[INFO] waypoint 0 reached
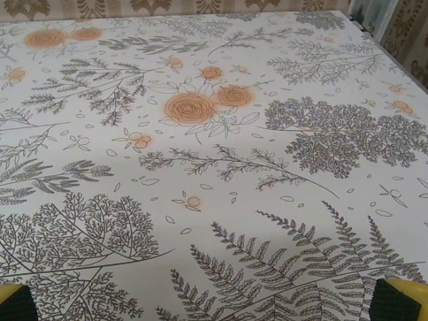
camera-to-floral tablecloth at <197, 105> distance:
0.281 meters
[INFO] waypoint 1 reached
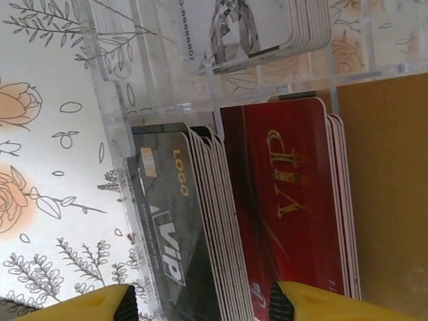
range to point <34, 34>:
0.130 meters
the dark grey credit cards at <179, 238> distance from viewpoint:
0.120 meters
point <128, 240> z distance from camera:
0.152 meters
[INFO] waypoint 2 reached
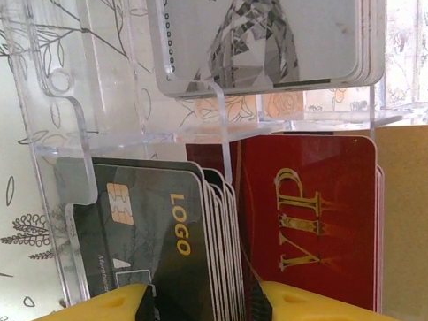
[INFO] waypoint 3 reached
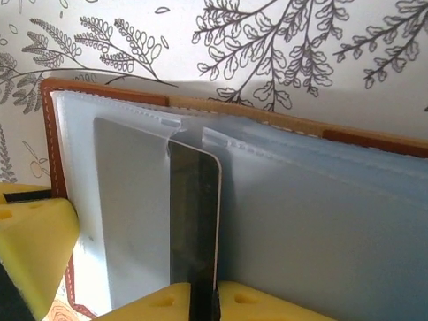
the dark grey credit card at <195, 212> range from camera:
0.087 meters
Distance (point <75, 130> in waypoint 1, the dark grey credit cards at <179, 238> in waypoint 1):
0.063 meters
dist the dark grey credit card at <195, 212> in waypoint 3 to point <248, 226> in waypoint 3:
0.014 meters
